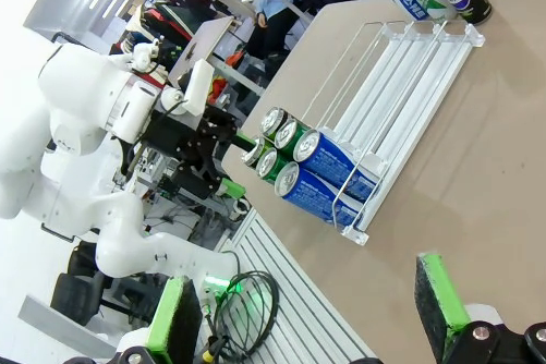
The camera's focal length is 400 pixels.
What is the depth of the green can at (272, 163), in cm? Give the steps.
Physical span ≈ 4.6 cm
Endpoints: (261, 178), (280, 154)
Apparent span = √((280 − 261)² + (178 − 154)²) = 31 px
Distance from the camera = focal length × physical span ÷ apparent span = 400 × 4.6 ÷ 31 = 59.4 cm
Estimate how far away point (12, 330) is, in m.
2.526
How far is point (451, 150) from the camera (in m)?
0.547
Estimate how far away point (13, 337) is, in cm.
250.0
